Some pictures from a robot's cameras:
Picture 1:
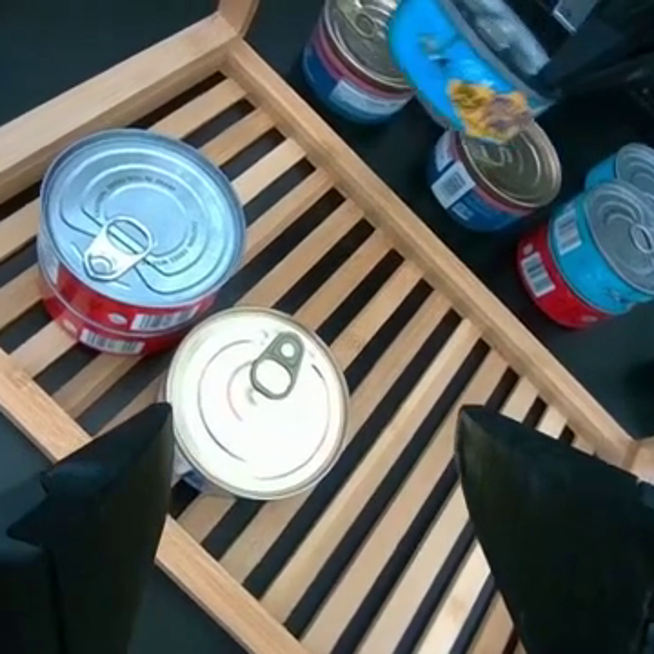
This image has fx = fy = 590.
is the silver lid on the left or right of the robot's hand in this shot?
right

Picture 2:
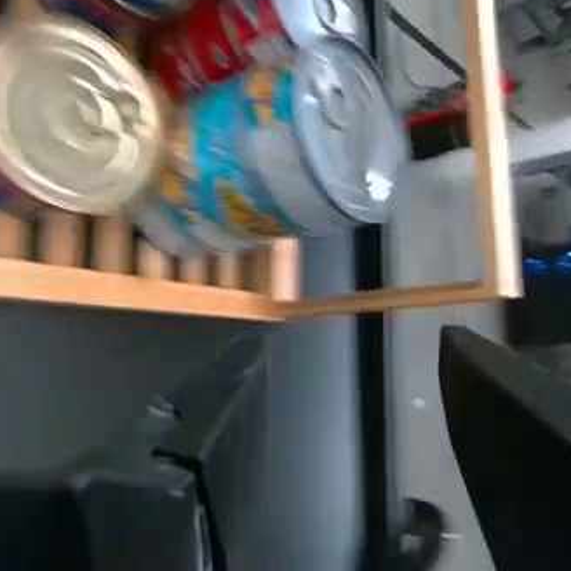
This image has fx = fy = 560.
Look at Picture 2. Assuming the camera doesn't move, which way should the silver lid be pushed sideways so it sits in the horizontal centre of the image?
right

